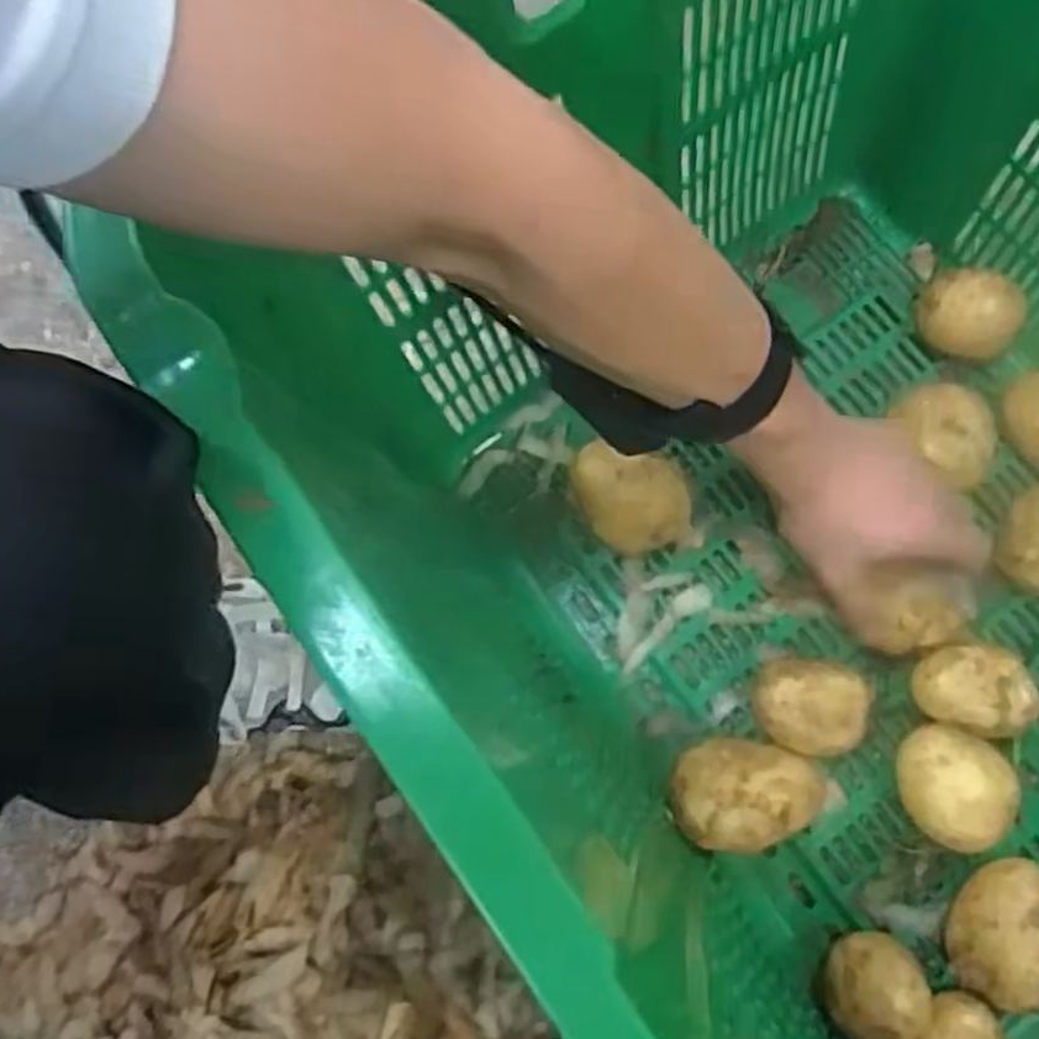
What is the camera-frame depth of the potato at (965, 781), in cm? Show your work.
Edge pixels: (957, 728), (957, 852)
Actual size parallel to the image plane ≈ 7.5 cm
Size in pixels = 852 - 728 = 124 px
Focal length ≈ 910 px
Distance from the camera = focal length · actual size / size in pixels = 910 · 7.5 / 124 = 55.0 cm
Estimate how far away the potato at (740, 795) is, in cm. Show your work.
Edge pixels: (670, 793), (828, 793)
Actual size parallel to the image plane ≈ 9.6 cm
Size in pixels = 828 - 670 = 158 px
Distance from the camera = focal length · actual size / size in pixels = 910 · 9.6 / 158 = 55.3 cm
